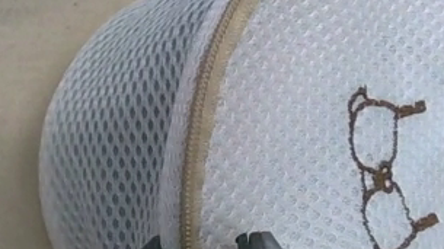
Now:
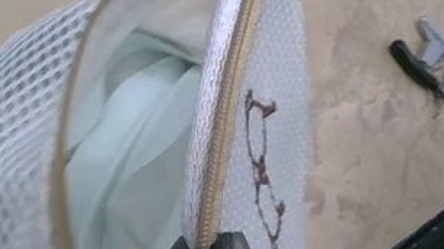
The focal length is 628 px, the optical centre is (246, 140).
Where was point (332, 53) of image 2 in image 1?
out of view
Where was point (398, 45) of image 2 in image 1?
out of view
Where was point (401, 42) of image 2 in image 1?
out of view
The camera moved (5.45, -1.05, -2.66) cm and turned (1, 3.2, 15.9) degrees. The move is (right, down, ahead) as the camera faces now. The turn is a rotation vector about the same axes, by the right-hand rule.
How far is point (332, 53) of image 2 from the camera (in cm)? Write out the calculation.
In image 1: out of view, so can't triangulate
Depth by eye ≈ 48.9 cm
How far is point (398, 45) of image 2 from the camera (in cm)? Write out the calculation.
In image 1: out of view, so can't triangulate
Depth by eye ≈ 53.0 cm
